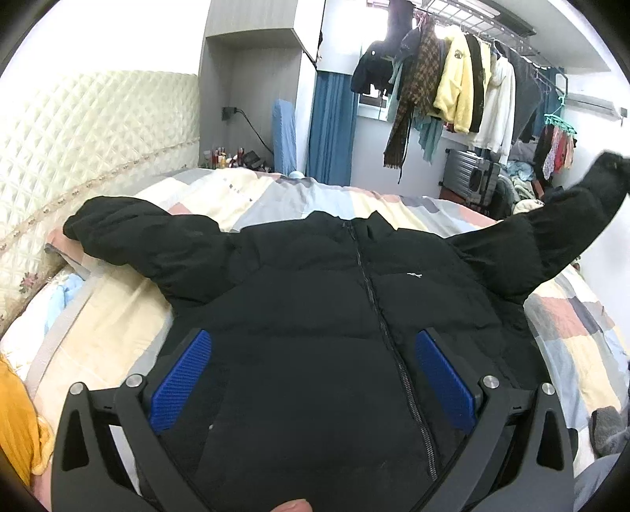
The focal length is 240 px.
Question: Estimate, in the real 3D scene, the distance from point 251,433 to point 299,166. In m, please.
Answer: 1.84

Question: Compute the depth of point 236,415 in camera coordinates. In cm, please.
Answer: 19

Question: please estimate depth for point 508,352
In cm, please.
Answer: 28

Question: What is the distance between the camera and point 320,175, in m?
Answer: 2.15

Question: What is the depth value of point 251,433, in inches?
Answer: 7

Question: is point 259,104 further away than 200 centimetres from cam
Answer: no

